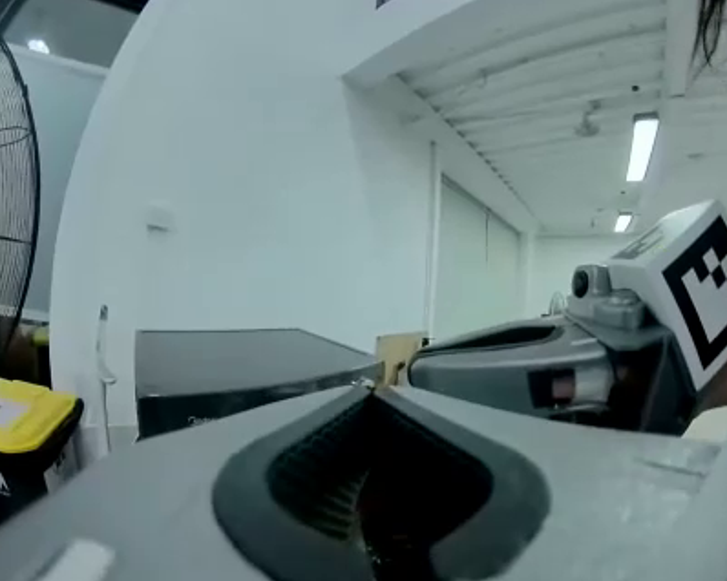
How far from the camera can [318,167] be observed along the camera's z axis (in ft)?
4.701

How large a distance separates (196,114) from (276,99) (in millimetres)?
442

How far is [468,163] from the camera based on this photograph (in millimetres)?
2713

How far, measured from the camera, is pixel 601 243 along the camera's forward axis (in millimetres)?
4506

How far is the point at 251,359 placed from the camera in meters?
0.669

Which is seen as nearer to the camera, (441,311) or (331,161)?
(331,161)

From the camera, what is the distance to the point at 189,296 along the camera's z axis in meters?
1.049

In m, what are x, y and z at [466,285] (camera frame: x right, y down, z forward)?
(1.252, -0.039, 3.227)

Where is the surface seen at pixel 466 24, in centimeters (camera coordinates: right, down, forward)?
(52.9, -132.9, 95.7)

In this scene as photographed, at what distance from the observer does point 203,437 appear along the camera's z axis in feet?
0.235

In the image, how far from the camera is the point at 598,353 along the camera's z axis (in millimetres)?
108

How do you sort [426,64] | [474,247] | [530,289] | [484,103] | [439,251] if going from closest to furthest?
[426,64], [484,103], [439,251], [474,247], [530,289]

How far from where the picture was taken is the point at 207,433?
0.074 metres

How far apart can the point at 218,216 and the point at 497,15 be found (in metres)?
1.666

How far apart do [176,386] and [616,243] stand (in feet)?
22.046

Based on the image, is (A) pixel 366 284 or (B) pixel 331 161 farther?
(A) pixel 366 284

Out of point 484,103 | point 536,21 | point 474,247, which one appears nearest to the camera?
point 536,21

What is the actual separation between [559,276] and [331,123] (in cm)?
560.6

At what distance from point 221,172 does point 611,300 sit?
133.0cm

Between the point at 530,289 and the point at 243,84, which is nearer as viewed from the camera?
the point at 243,84

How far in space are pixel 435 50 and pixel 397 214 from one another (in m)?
1.128

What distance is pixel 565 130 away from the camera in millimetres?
1996

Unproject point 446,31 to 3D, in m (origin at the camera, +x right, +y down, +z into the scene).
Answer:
(0.437, -1.333, 1.025)
